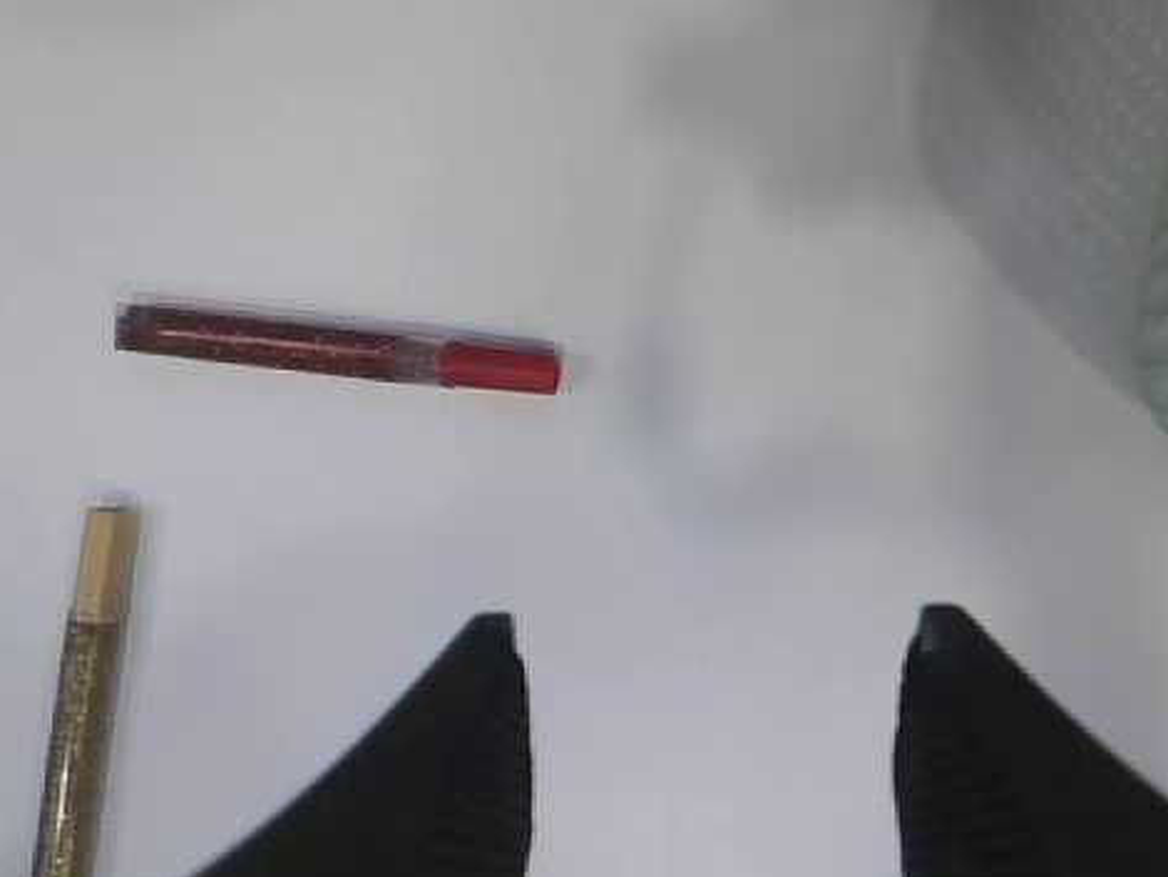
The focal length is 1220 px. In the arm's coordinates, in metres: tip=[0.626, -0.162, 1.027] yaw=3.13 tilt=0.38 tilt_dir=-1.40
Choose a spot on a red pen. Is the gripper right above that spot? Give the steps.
Red pen: pixel (301, 346)
Where the gripper would land: (750, 437)
Gap right in the picture ≈ -0.128 m
Gap up in the picture ≈ 0.026 m
Picture right, in the arm's axes = (cos(yaw), sin(yaw)) = (cos(3.13), sin(3.13)) = (-1.000, 0.012)
Picture up, in the arm's axes = (-sin(yaw), cos(yaw)) = (-0.012, -1.000)
Move = gap right × picture right + gap up × picture up = -0.128 × (-1.000, 0.012) + 0.026 × (-0.012, -1.000) = (0.128, -0.028) m
Goal = tip + move = (0.626, -0.162) + (0.128, -0.028) = (0.754, -0.190) m
Distance to move = √(0.128² + (-0.028)²) = 0.131 m
Lined up (within 0.02 m)? 0.131 ≥ 0.02, so no
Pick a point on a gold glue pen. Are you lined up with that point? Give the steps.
Gold glue pen: pixel (93, 647)
Where the gripper would land: (750, 437)
Gap right in the picture ≈ -0.189 m
Gap up in the picture ≈ -0.061 m
Picture right, in the arm's axes = (cos(yaw), sin(yaw)) = (cos(3.13), sin(3.13)) = (-1.000, 0.012)
Picture up, in the arm's axes = (-sin(yaw), cos(yaw)) = (-0.012, -1.000)
Move = gap right × picture right + gap up × picture up = -0.189 × (-1.000, 0.012) + (-0.061) × (-0.012, -1.000) = (0.190, 0.059) m
Goal = tip + move = (0.626, -0.162) + (0.190, 0.059) = (0.816, -0.103) m
Distance to move = √(0.190² + 0.059²) = 0.199 m
Lined up (within 0.02 m)? 0.199 ≥ 0.02, so no
